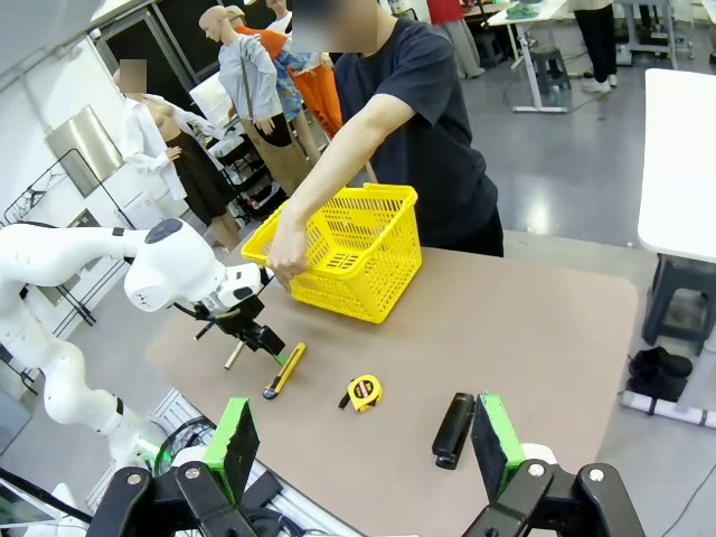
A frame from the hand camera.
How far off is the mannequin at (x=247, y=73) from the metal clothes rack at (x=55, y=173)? ~261.0 centimeters
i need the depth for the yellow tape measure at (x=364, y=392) ~70.5 centimeters
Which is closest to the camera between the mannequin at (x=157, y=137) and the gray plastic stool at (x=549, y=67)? the mannequin
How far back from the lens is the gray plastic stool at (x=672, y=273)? ~114.1 centimeters
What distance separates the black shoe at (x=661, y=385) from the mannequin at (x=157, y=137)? ~282.5 centimeters
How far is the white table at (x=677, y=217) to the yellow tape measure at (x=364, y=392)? ~78.6 centimeters
